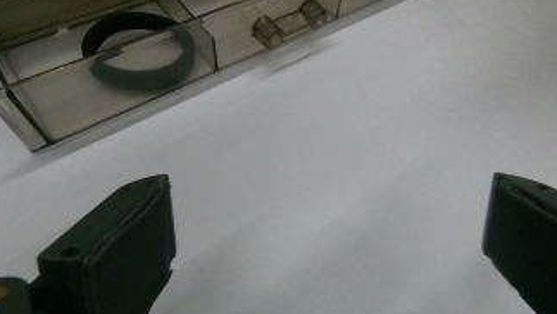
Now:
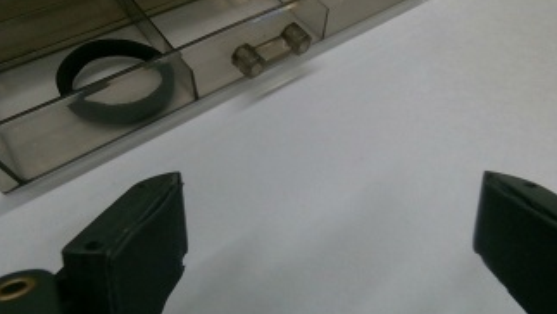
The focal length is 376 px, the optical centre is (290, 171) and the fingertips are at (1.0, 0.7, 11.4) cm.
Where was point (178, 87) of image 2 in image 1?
[198, 57]
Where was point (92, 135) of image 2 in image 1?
[116, 99]
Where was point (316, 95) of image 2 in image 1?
[331, 69]
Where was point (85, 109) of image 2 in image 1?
[109, 73]
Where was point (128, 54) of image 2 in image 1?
[149, 28]
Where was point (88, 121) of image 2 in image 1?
[112, 86]
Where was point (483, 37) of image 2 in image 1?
[491, 19]
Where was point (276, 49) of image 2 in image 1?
[295, 22]
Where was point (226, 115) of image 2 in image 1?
[244, 86]
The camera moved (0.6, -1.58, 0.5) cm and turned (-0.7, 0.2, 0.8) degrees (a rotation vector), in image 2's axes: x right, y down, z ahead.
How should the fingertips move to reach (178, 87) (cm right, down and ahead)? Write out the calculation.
In image 1: (198, 57)
Lens distortion: small
Without the rotation = (198, 57) rotated by (0.7, -0.2, -0.8) degrees = (195, 53)
Shift in y = 53 - 87 = -34 px
Pixels from centre = 53 - 171 = -118 px
Depth = (focal length × move down - pixels from centre × move ahead) / shift = (376 × (-1.58) - (-118) × 0.5) / (-34) = (-594.08 - (-59)) / (-34) = -535.08 / (-34) = 15.7 cm
Right of the camera = (x - centre x) × depth / focal length = (178 - 290) × 15.7 / 376 = -4.7 cm
Down from the camera = (y - centre y) × depth / focal length = (87 - 171) × 15.7 / 376 = -3.5 cm
Offset = (right, down, depth) - fingertips = (-4.7, -3.5, 15.7) - (1.0, 0.7, 11.4) = (-5.7, -4.2, 4.3) cm
Between the fingers? no
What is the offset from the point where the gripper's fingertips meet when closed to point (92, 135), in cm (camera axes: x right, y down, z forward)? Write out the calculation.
In image 1: (116, 99)
Lens distortion: small
Without the rotation = (116, 99) rotated by (0.7, -0.2, -0.8) degrees = (113, 97)
Shift in y = 97 - 135 = -38 px
Pixels from centre = 97 - 171 = -74 px
Depth = (focal length × move down - pixels from centre × move ahead) / shift = (376 × (-1.58) - (-74) × 0.5) / (-38) = (-594.08 - (-37)) / (-38) = -557.08 / (-38) = 14.7 cm
Right of the camera = (x - centre x) × depth / focal length = (92 - 290) × 14.7 / 376 = -7.7 cm
Down from the camera = (y - centre y) × depth / focal length = (135 - 171) × 14.7 / 376 = -1.4 cm
Offset = (right, down, depth) - fingertips = (-7.7, -1.4, 14.7) - (1.0, 0.7, 11.4) = (-8.7, -2.1, 3.3) cm
Between the fingers? no
